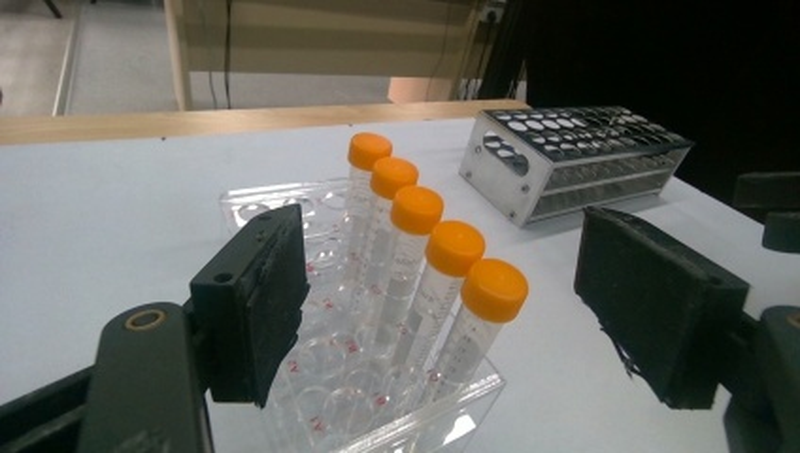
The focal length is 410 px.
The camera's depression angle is 37°.
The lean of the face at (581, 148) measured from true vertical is 87°.
